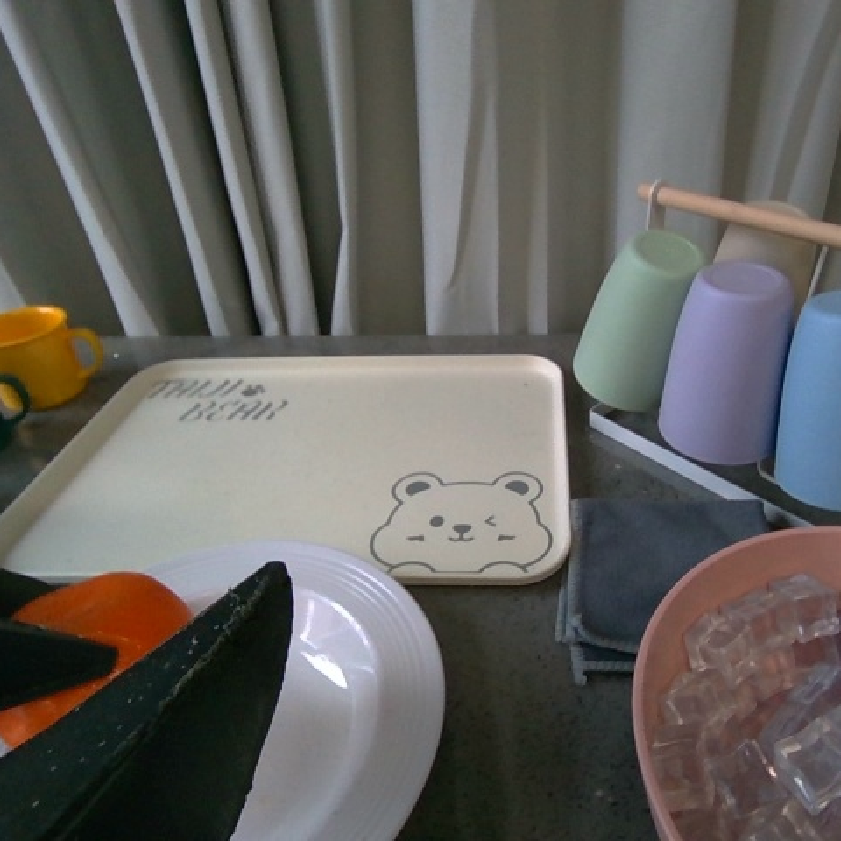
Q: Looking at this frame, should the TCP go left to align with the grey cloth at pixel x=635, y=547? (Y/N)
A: N
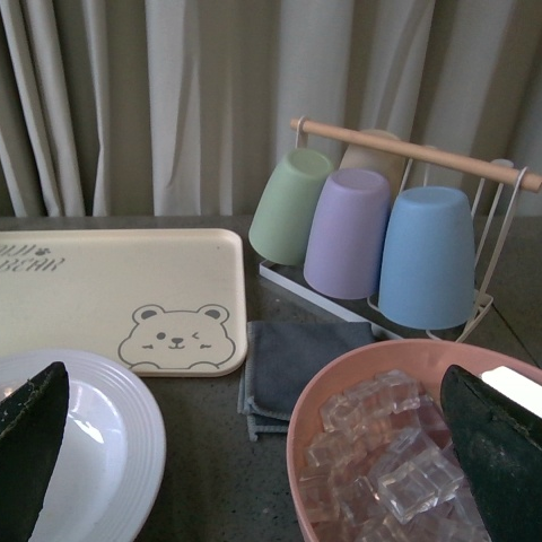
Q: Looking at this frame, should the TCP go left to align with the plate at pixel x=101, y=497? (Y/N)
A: Y
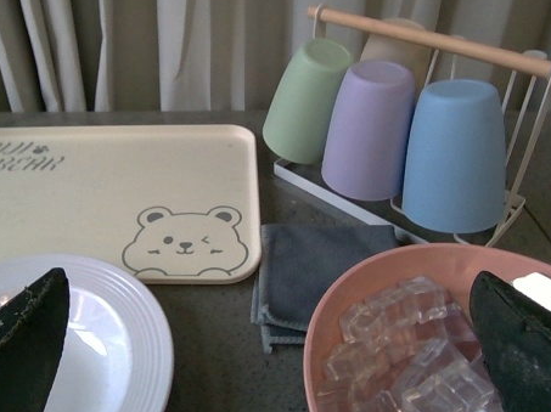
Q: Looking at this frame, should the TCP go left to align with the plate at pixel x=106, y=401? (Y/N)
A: Y
